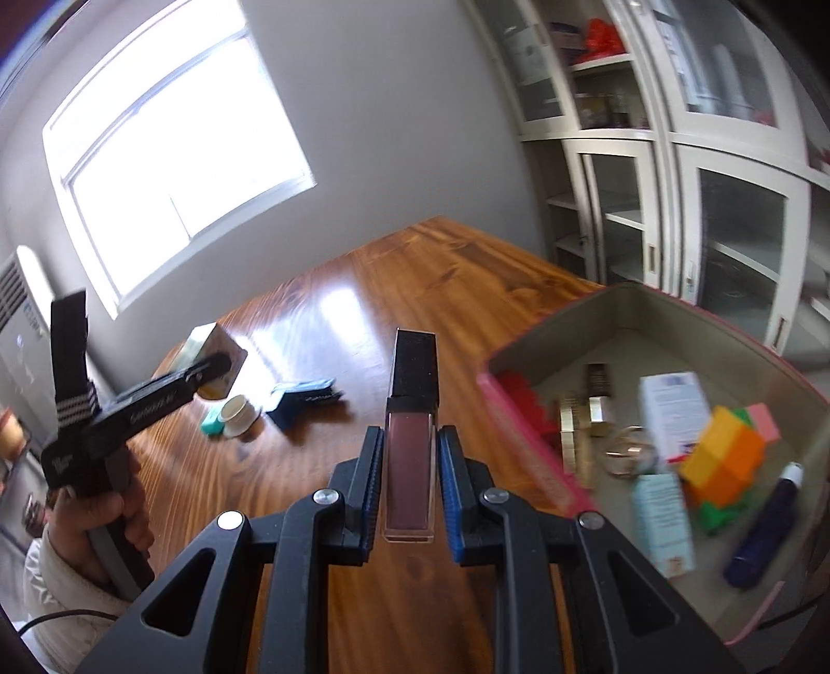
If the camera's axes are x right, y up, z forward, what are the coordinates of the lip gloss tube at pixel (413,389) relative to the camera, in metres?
(0.002, -0.014, 0.123)
